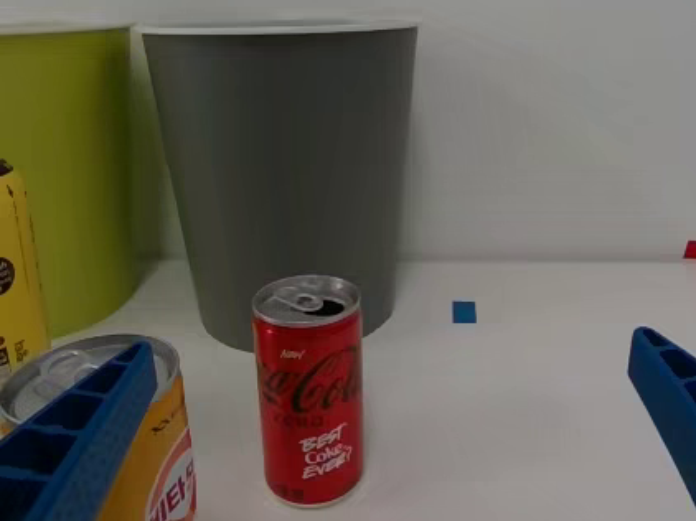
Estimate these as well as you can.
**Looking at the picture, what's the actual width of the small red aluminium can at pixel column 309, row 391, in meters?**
That'd be about 0.051 meters.

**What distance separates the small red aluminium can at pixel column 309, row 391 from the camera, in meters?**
The depth is 0.303 meters.

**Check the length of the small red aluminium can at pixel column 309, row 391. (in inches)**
It comes to about 4.4 inches.

